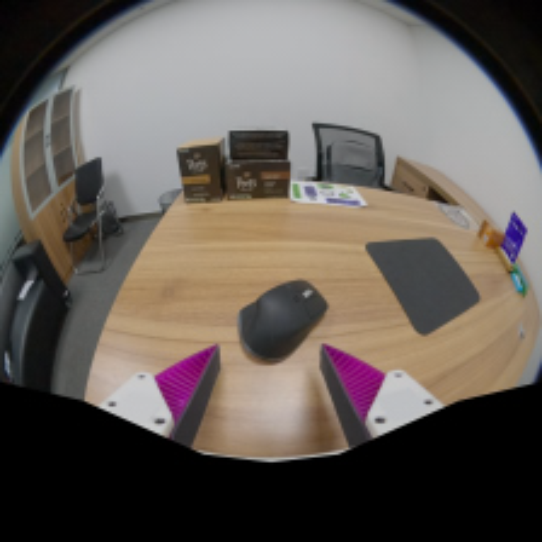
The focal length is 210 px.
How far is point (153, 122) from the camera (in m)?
1.198
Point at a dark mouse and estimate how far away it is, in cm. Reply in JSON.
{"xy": [279, 320], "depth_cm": 21.5}
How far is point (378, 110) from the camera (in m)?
1.145
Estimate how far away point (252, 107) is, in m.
1.223
